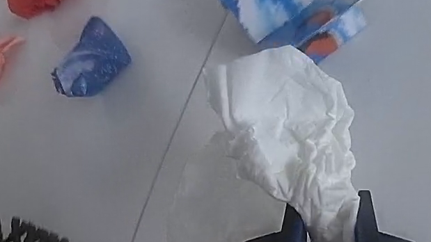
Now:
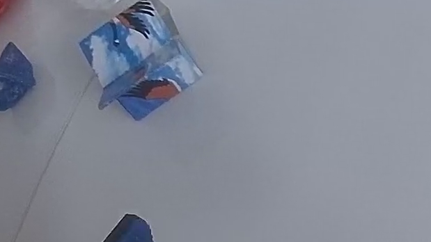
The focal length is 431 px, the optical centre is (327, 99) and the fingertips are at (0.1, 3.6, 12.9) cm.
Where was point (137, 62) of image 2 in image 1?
[297, 11]
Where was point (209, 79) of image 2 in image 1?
[372, 29]
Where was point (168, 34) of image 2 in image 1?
out of view
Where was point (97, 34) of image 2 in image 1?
out of view
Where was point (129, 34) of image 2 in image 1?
out of view
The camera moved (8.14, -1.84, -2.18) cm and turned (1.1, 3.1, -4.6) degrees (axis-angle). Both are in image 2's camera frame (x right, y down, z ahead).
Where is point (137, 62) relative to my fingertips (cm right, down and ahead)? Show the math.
Same point in image 1: (297, 11)
Lens distortion: too large to triangulate
Depth by eye: about 21.4 cm
Right of the camera: about -10.2 cm
Down from the camera: about -2.0 cm
From the fingertips = (right, down, depth) - fingertips = (-10.2, -2.0, 21.4) - (0.1, 3.6, 12.9) = (-10.3, -5.6, 8.5) cm
If I closed now, would that point be between the fingertips? no
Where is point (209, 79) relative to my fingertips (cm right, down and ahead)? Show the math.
Same point in image 1: (372, 29)
Lens distortion: small
With the camera's turn undone = (372, 29) rotated by (-1.1, -3.1, 4.6) degrees = (354, 41)
Disparity in x = 354 - 209 = 145 px
Pixels from centre = 354 - 327 = 27 px
Depth = (focal length * move right - pixels from centre * move ahead) / disparity = (431 * 8.14 - 27 * (-2.18)) / 145 = (3508.34 - (-58.86)) / 145 = 3567.2 / 145 = 24.6 cm
Right of the camera: about -6.9 cm
Down from the camera: about -1.2 cm
From the fingertips = (right, down, depth) - fingertips = (-6.9, -1.2, 24.6) - (0.1, 3.6, 12.9) = (-7.0, -4.8, 11.7) cm
If I closed now, would that point be between the fingertips? no
